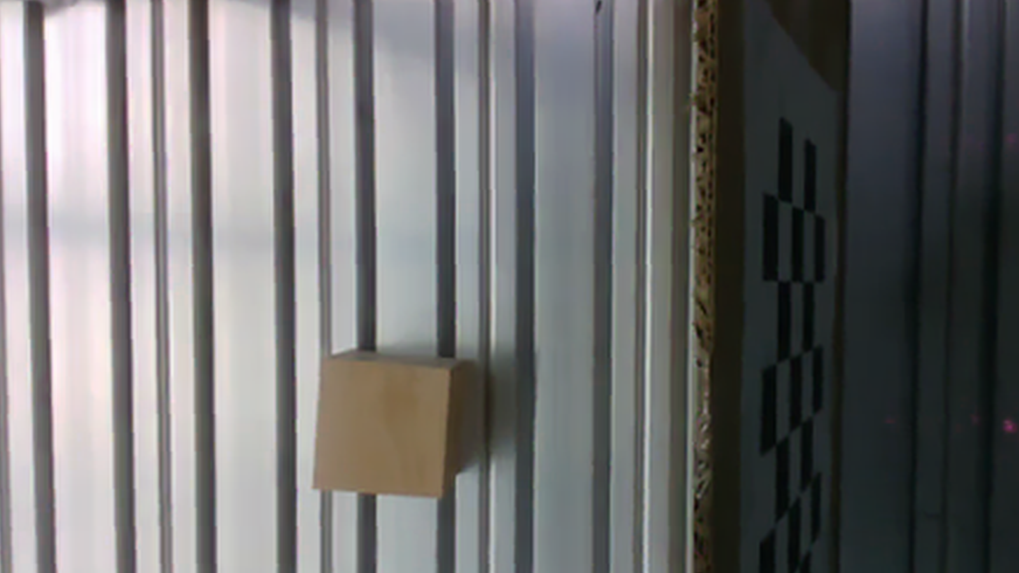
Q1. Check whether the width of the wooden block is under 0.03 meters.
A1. No

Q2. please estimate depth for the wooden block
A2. 0.478 meters

